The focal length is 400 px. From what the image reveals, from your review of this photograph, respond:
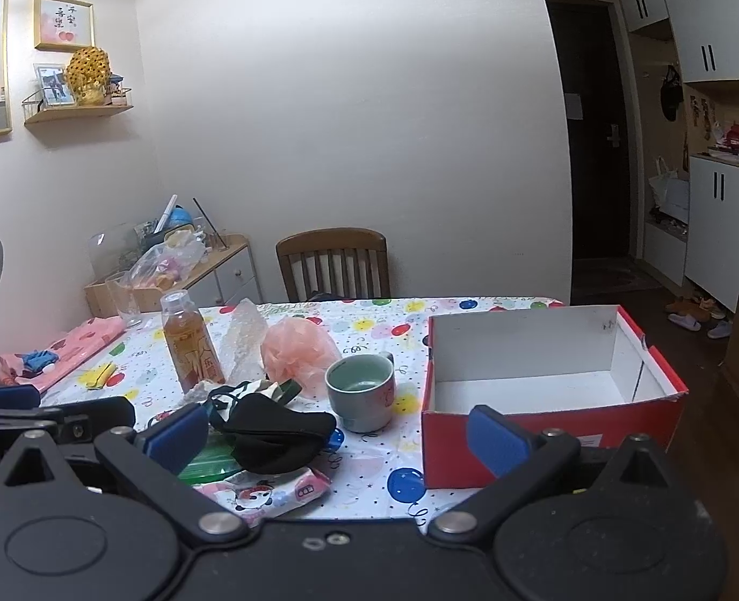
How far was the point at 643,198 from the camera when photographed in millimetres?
2388

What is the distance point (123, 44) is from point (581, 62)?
2.83m

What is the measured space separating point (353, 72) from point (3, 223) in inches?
47.10

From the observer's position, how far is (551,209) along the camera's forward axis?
4.323 ft

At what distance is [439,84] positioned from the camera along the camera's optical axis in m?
1.21

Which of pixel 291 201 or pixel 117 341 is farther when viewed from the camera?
pixel 291 201

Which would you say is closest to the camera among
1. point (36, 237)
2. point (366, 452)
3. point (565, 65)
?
point (366, 452)

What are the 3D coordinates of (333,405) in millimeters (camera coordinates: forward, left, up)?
(461, 41, -124)

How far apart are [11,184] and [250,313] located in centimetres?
90.5

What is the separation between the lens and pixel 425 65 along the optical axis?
3.896 ft

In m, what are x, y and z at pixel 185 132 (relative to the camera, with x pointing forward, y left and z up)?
(1.372, 0.717, 0.677)

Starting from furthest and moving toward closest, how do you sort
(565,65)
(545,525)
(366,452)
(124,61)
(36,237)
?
(565,65), (124,61), (36,237), (366,452), (545,525)

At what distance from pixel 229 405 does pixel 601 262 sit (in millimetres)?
3012

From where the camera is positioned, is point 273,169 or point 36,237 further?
point 273,169

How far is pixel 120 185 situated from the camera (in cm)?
119.7

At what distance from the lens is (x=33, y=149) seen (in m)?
0.80

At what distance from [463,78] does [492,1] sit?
330 millimetres

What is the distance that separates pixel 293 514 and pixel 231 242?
1.29 meters

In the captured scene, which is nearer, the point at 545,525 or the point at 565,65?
the point at 545,525

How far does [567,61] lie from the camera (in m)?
2.24

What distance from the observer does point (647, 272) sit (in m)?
2.44

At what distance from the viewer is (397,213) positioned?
1.41m

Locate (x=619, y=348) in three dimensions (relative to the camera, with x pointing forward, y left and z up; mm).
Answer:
(455, -334, -59)
